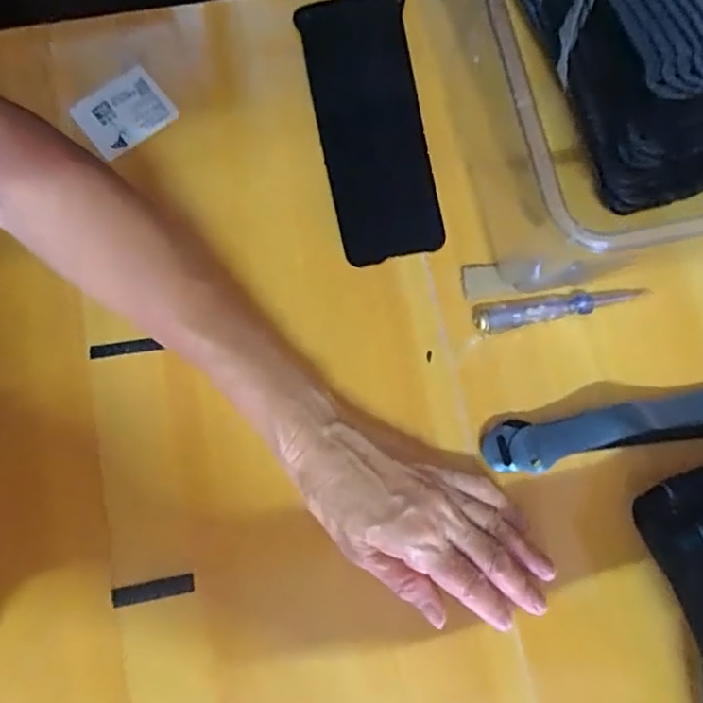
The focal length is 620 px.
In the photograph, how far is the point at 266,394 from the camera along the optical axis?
1.100 feet

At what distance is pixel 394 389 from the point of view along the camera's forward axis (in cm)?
38.8

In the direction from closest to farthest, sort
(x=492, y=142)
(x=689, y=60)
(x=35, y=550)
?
(x=689, y=60) < (x=35, y=550) < (x=492, y=142)

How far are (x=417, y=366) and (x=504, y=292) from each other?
0.242ft

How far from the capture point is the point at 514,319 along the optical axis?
15.51 inches

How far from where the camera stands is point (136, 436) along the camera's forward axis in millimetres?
389

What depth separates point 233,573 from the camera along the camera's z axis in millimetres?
365

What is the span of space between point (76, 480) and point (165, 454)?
55 millimetres

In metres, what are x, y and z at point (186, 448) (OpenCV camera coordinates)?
(-0.104, 0.061, 0.390)

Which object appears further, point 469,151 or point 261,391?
point 469,151

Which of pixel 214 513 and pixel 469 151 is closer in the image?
pixel 214 513

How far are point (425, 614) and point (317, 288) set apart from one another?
20.3 centimetres

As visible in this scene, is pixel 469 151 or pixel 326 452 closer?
pixel 326 452

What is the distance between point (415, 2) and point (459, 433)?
0.311 metres

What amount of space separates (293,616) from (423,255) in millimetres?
236

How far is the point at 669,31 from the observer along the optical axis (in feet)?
1.033

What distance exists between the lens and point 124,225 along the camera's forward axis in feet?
1.048

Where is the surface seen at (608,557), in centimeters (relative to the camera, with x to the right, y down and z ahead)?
(15.6, 12.5, 37.6)

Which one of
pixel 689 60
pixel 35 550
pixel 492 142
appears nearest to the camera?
pixel 689 60

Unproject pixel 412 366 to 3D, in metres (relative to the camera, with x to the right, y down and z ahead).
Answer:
(0.039, 0.009, 0.392)

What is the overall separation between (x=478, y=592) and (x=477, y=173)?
0.267 meters

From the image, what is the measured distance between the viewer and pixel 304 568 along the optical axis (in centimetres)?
37.1

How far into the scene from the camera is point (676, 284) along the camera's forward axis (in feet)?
1.343
